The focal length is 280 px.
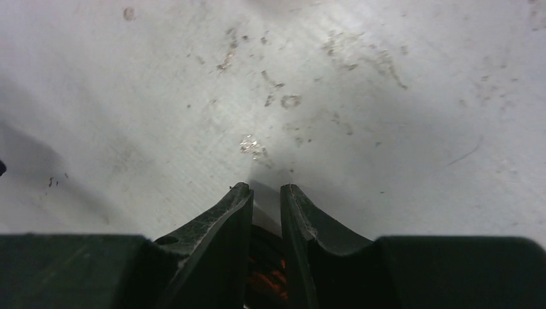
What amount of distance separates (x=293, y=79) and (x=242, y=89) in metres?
0.027

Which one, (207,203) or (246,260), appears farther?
(207,203)

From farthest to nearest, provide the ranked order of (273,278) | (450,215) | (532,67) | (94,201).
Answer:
(94,201) > (273,278) > (450,215) > (532,67)

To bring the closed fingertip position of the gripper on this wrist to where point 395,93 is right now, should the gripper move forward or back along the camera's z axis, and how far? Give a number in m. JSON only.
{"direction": "back", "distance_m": 0.023}

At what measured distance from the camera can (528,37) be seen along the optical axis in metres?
0.110

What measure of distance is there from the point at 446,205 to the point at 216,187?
0.120 m

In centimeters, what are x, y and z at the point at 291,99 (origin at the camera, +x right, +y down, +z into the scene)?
(1.0, -2.7, 13.9)

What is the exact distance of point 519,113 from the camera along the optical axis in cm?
11.7

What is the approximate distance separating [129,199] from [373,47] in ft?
0.551

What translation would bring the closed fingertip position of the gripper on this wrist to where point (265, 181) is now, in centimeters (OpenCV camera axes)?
(0.0, -0.3, 0.4)

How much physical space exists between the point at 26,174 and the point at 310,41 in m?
0.218

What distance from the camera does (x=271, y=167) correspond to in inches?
5.93

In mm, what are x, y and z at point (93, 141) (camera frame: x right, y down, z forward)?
(-113, -8, 176)

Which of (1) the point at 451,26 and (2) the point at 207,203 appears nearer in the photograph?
(1) the point at 451,26

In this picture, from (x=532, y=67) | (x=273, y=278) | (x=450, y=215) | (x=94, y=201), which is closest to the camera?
(x=532, y=67)

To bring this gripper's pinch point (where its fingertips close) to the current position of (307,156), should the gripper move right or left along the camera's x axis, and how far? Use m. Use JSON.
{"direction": "right", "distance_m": 0.022}

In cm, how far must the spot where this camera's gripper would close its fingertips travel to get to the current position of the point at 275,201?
1.1

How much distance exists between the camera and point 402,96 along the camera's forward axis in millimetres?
126

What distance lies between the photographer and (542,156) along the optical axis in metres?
0.118

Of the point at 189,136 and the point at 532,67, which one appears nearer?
the point at 532,67

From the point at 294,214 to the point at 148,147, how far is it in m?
0.109

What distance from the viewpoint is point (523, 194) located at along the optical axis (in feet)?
0.406

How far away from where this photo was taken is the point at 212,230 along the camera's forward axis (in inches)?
3.22

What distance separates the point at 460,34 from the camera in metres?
0.115

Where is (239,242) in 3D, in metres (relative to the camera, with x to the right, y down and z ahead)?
(-0.012, 0.035, 0.112)

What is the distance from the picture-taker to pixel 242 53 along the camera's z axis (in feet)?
0.457

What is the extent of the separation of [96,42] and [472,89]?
0.635 feet
